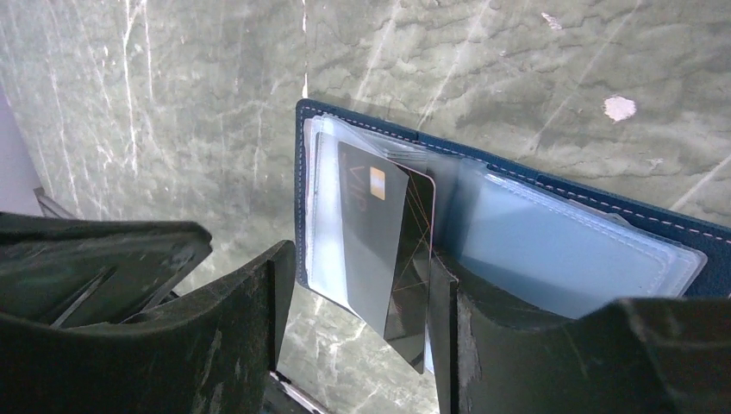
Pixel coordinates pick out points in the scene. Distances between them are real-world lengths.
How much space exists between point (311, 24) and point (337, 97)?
0.030 m

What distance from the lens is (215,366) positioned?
2.93 inches

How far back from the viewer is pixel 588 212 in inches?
4.22

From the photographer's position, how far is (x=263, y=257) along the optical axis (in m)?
0.125

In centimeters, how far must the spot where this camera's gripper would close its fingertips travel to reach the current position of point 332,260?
3.4

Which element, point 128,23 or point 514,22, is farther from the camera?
point 128,23

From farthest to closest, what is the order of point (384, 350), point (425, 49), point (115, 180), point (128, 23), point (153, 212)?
point (115, 180), point (153, 212), point (128, 23), point (384, 350), point (425, 49)

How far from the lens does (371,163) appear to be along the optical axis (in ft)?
0.439

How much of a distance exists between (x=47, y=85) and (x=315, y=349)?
0.362 meters

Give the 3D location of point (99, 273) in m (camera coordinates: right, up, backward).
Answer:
(-0.107, -0.027, -0.146)

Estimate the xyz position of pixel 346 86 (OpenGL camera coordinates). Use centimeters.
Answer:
(-1.0, 4.8, -15.1)

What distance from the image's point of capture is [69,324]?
14.8cm

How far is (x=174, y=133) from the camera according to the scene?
0.245 m

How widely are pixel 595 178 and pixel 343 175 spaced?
3.46 inches

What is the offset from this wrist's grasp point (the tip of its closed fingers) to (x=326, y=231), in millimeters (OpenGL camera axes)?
(-16, 6, -27)

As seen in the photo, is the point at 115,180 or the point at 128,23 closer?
the point at 128,23

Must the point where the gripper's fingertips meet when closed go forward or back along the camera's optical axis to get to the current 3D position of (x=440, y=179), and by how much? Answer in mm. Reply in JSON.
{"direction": "back", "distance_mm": 24}

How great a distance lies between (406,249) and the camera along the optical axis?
13.5 centimetres

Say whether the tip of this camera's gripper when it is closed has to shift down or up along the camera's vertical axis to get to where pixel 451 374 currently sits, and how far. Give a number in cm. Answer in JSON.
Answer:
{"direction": "down", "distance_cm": 2.4}

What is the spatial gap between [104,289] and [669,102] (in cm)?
20.2

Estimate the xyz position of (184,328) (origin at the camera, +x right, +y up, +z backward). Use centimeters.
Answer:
(-3.3, -2.2, -6.6)

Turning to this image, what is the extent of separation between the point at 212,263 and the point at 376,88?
0.204 meters

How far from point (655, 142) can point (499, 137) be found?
4.2 centimetres

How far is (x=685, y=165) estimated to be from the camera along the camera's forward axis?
0.097m

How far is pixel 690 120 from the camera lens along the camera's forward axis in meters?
0.093

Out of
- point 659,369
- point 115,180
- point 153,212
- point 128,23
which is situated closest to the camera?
point 659,369

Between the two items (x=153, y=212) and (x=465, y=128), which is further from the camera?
(x=153, y=212)
